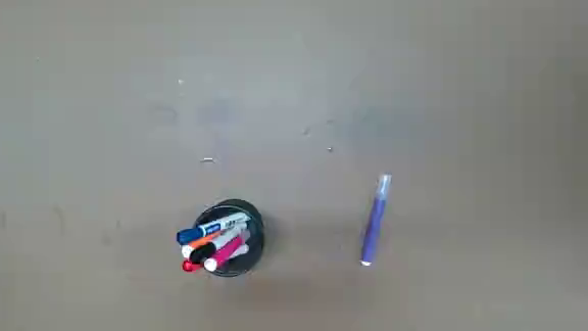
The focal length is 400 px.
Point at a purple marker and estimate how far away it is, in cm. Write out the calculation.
Location: (374, 222)
Endpoints: (365, 264), (384, 173)
Span in pixels = √((384 - 365)² + (264 - 173)²) = 93 px
Actual span ≈ 13.4 cm
Depth = focal length · actual span / span in pixels = 400 · 13.4 / 93 = 57.6 cm
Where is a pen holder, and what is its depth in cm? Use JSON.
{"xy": [226, 241], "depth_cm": 48.5}
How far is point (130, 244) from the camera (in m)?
0.585
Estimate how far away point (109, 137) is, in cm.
56.0
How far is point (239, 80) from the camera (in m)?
0.541
